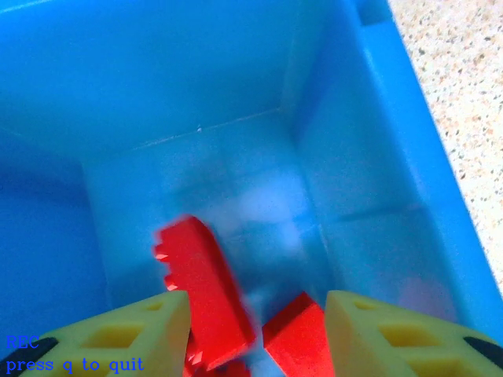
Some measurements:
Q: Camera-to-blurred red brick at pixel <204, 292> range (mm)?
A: 135 mm
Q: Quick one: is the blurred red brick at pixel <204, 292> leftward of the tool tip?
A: Yes
